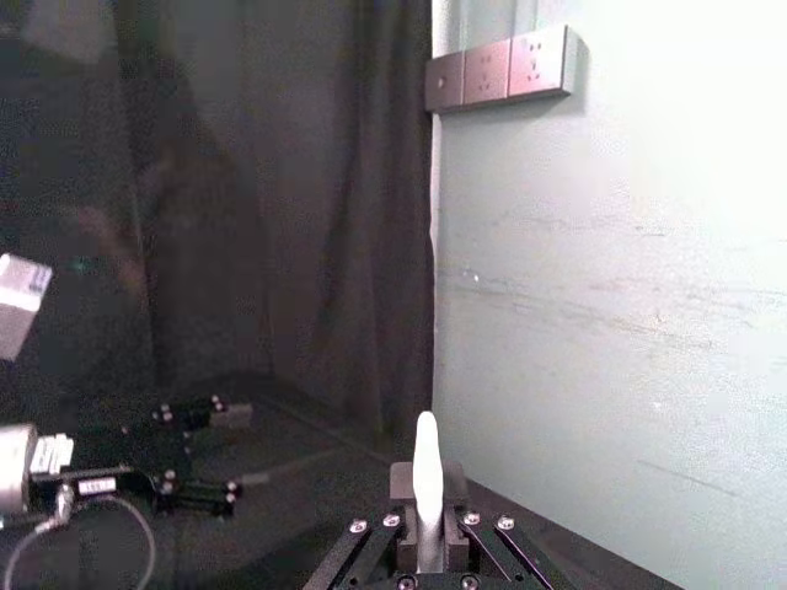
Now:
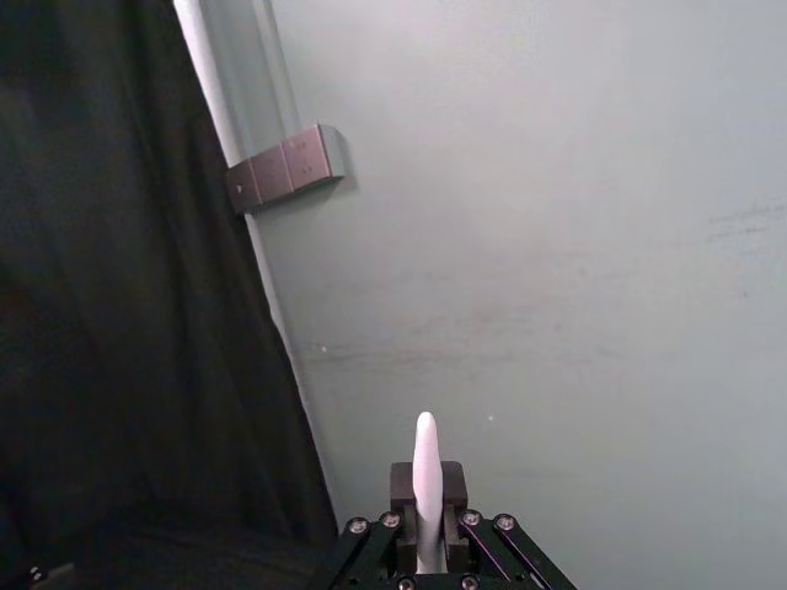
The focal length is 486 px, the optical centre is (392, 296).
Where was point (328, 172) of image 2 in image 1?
[559, 84]
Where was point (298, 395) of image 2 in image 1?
[432, 317]
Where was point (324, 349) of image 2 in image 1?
[476, 278]
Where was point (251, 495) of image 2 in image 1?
[357, 400]
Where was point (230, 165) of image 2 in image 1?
[436, 54]
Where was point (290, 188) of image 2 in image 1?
[503, 94]
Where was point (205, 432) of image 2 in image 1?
[333, 324]
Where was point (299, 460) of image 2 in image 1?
[414, 381]
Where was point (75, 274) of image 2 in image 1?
[261, 128]
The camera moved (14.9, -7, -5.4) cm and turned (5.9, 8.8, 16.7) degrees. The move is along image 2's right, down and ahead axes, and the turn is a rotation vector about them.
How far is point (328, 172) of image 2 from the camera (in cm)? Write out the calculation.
Same point in image 1: (559, 84)
Lens distortion: small
Corrected for the turn = (559, 84) rotated by (-5.9, -8.8, -16.7) degrees = (420, 120)
Parallax in x = 420 - 328 = 92 px
Pixels from centre = 420 - 392 = 28 px
Depth = (focal length * move right - pixels from centre * move ahead) / parallax = (486 * 14.9 - 28 * (-5.4)) / 92 = (7241.4 - (-151.2)) / 92 = 7392.6 / 92 = 80.4 cm
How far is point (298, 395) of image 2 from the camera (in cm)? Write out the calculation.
Same point in image 1: (432, 317)
Lens distortion: small
Corrected for the turn = (432, 317) rotated by (-5.9, -8.8, -16.7) degrees = (370, 365)
Parallax in x = 370 - 298 = 72 px
Pixels from centre = 370 - 392 = -22 px
Depth = (focal length * move right - pixels from centre * move ahead) / parallax = (486 * 14.9 - (-22) * (-5.4)) / 72 = (7241.4 - 118.8) / 72 = 7122.6 / 72 = 98.9 cm
